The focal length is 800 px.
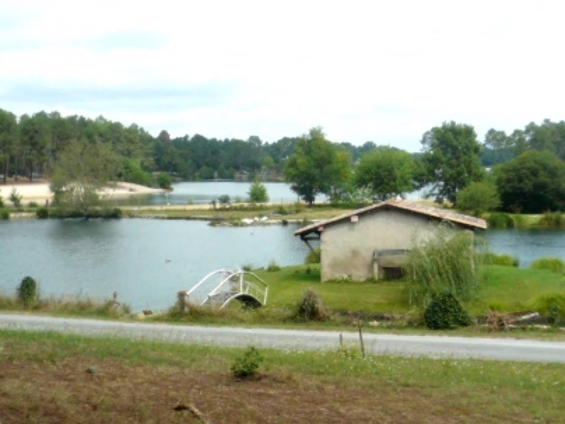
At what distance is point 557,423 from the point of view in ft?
32.4

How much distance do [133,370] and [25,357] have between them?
172 cm

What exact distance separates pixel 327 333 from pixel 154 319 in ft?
23.2

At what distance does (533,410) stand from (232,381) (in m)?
4.15

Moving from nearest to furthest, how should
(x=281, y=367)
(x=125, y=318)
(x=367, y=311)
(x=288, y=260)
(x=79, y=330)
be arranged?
1. (x=281, y=367)
2. (x=79, y=330)
3. (x=125, y=318)
4. (x=367, y=311)
5. (x=288, y=260)

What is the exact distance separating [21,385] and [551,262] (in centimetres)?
4438

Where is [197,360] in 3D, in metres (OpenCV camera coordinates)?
(-1.43, 2.52, 13.74)

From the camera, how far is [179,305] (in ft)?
95.6

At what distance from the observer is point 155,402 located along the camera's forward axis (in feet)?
31.6

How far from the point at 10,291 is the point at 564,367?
36085mm

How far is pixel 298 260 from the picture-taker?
6452cm

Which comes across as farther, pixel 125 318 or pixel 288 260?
pixel 288 260

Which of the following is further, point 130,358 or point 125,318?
point 125,318

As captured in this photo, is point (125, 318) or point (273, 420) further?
point (125, 318)

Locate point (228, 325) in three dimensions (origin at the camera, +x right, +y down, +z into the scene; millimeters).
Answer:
(-1771, 3753, 26746)

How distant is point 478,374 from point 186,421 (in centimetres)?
684

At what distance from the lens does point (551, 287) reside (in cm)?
3873

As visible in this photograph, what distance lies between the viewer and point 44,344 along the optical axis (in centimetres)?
1403

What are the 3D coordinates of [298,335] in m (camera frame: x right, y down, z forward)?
(0.48, 3.57, 23.33)

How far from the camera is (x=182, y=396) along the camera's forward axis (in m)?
10.0

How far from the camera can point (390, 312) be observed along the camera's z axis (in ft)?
111

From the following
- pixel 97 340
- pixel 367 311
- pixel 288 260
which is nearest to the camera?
pixel 97 340

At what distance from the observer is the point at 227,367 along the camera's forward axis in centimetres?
1289
